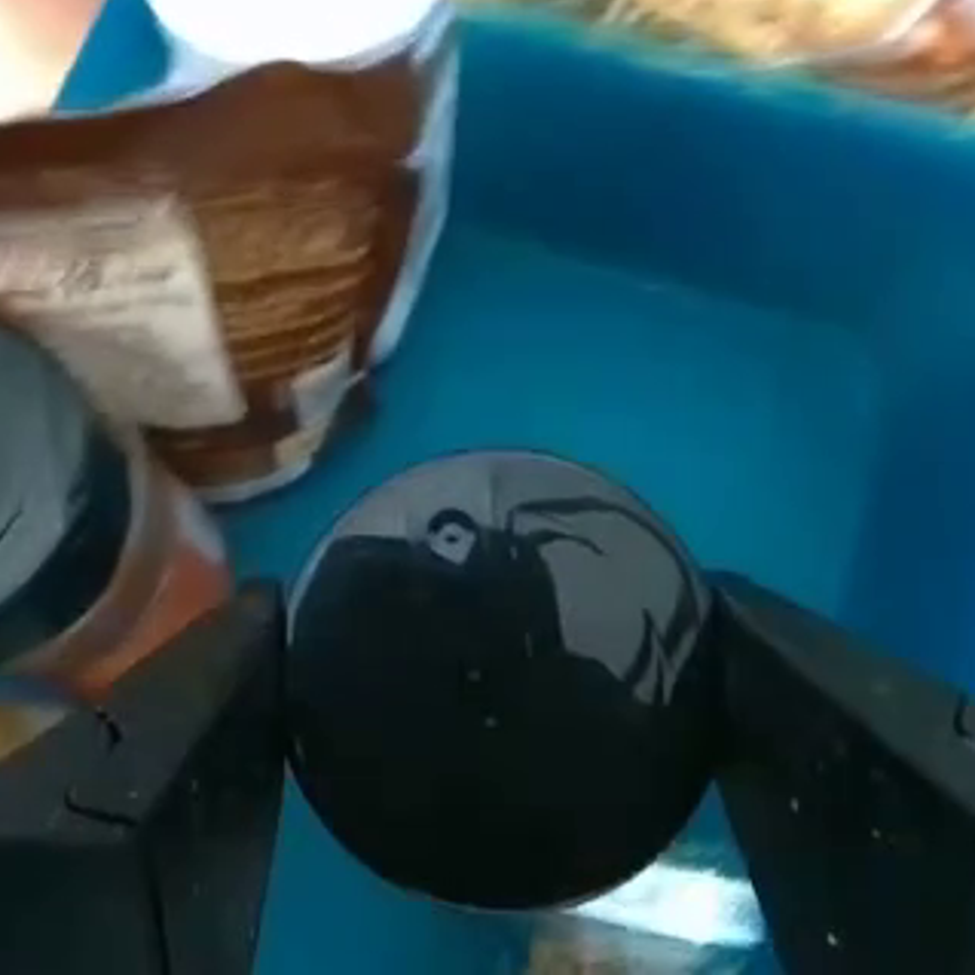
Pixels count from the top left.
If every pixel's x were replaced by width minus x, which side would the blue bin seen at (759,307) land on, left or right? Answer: Left
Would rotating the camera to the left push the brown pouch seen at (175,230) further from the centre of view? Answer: No
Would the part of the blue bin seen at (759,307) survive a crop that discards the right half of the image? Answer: No
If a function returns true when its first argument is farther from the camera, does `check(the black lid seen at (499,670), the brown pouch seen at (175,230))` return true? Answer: No
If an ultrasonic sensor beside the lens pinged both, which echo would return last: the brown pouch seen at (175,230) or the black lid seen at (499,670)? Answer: The brown pouch
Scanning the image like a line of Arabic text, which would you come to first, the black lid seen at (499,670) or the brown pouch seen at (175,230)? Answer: The black lid
